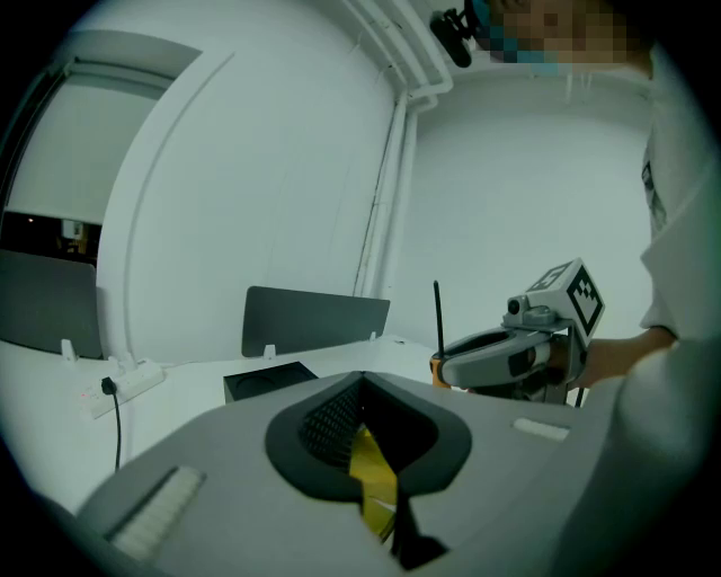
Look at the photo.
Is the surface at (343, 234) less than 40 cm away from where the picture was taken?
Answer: No.
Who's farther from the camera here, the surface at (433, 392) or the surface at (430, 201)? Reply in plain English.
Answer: The surface at (430, 201) is the more distant one.
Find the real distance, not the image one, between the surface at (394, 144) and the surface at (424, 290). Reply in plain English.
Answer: Around 103.7 cm.
